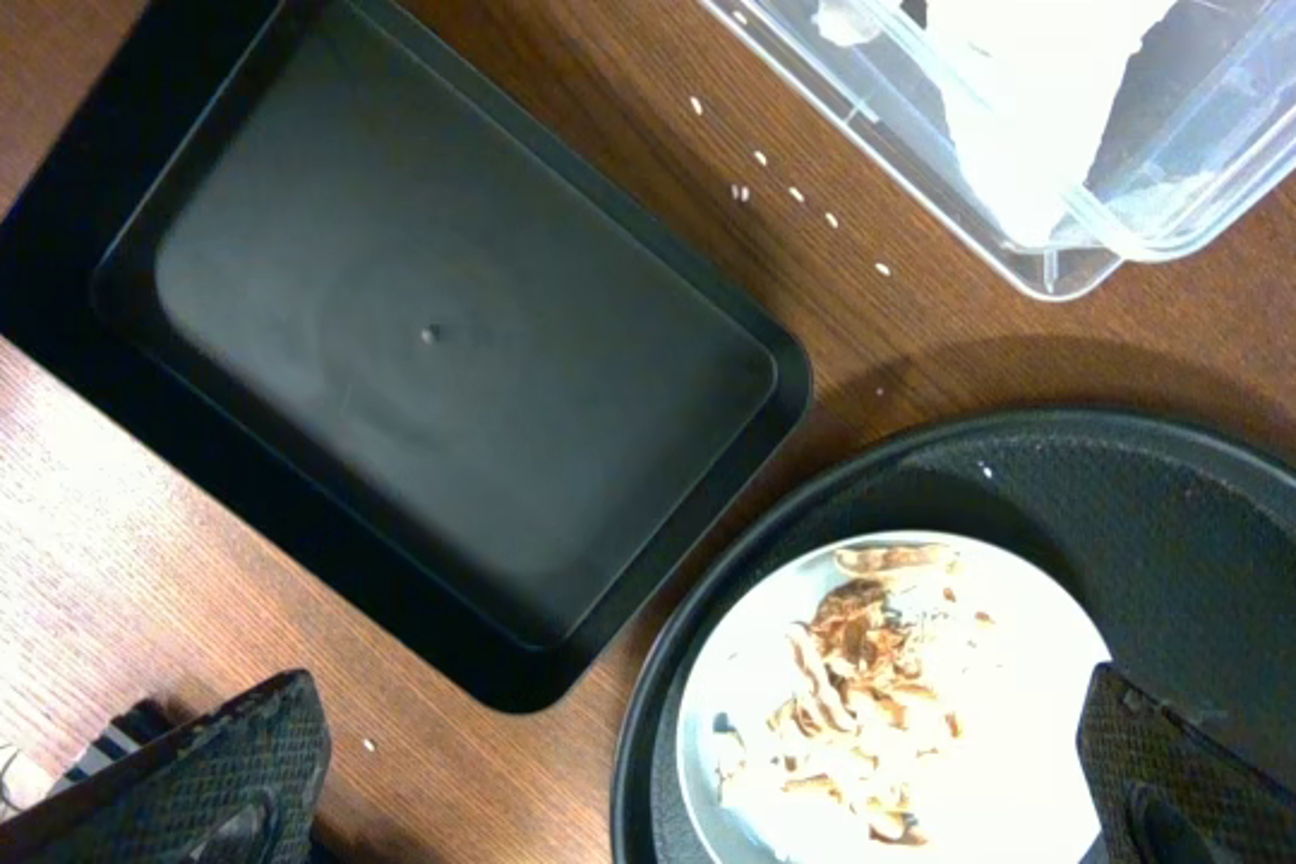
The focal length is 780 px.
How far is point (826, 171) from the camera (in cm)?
31.5
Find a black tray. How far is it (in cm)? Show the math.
Position in the image: (320, 267)
Edges: (95, 90), (689, 545)
Span in pixels = √((689 - 95)² + (545 - 90)²) = 748 px
True span ≈ 28.0 cm
Distance = focal length × true span / span in pixels = 780 × 28.0 / 748 = 29.2 cm
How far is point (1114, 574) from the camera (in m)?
0.333
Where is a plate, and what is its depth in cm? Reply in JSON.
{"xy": [1014, 781], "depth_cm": 34.1}
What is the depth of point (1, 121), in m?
0.314
